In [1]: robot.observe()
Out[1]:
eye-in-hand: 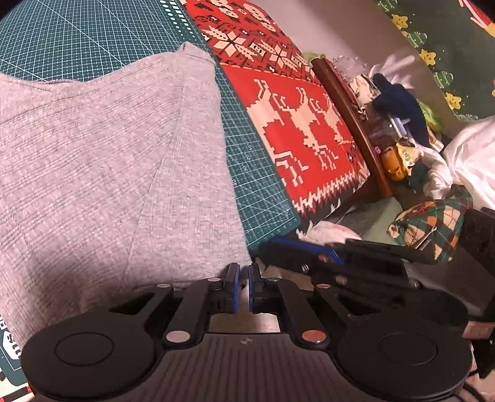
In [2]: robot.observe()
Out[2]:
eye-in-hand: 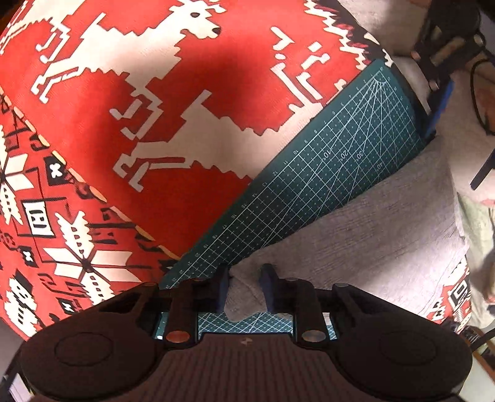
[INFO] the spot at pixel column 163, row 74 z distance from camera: 12.5 centimetres.
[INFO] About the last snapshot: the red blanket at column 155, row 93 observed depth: 12.9 centimetres.
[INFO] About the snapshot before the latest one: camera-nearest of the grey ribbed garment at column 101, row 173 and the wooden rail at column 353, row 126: The grey ribbed garment.
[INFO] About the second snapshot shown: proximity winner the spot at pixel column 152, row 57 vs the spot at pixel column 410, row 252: The spot at pixel column 152, row 57.
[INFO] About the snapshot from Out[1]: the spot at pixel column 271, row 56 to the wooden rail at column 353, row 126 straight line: 37.5 centimetres.
